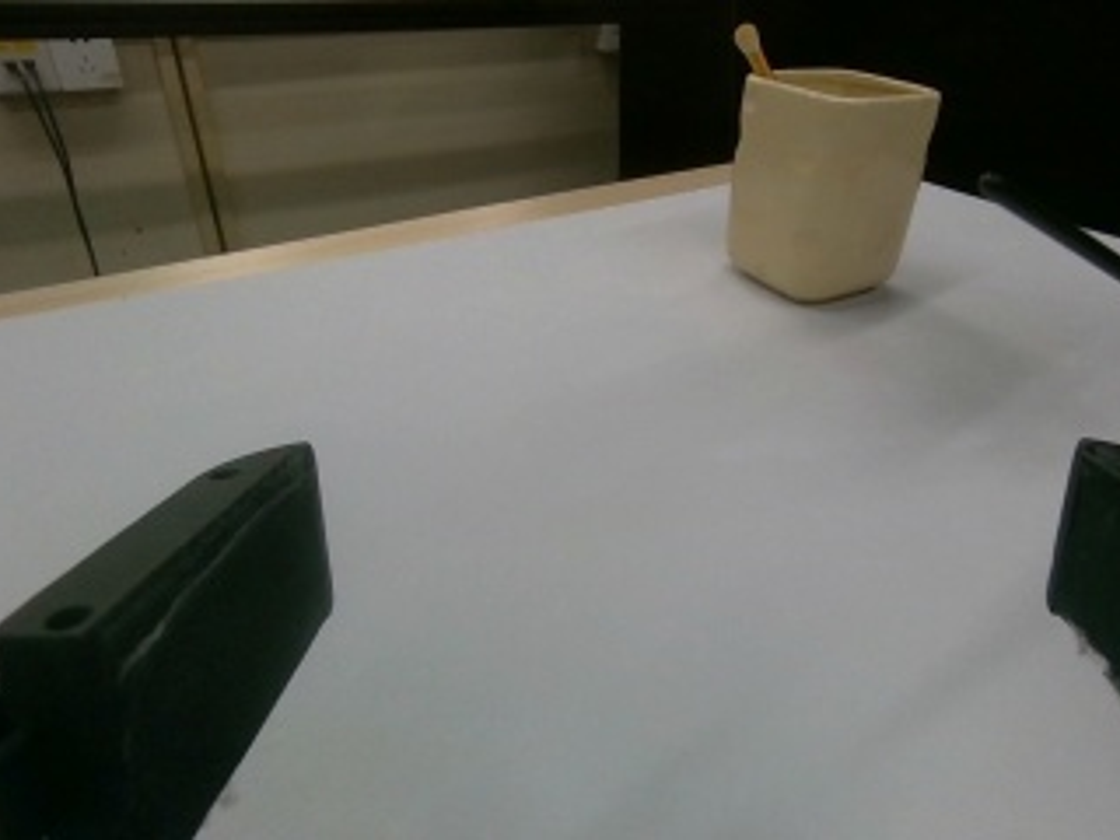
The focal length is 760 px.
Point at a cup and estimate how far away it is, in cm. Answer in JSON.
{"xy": [838, 124], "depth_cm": 36.8}
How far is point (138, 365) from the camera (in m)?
0.335
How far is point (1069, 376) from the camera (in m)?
0.370
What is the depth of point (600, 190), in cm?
66.2
